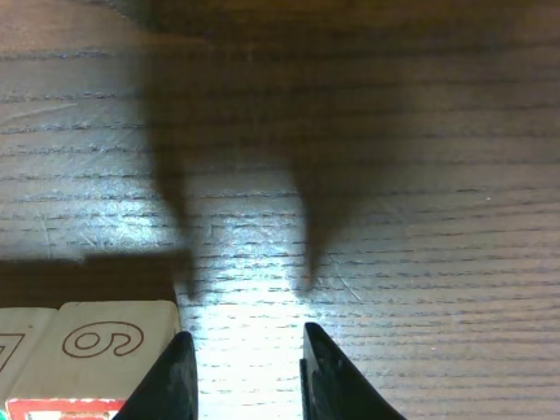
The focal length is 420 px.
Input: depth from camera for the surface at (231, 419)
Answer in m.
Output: 0.124 metres.
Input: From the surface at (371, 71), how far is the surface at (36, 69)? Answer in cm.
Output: 6.6 centimetres.
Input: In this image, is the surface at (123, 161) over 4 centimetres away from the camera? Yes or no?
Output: Yes.
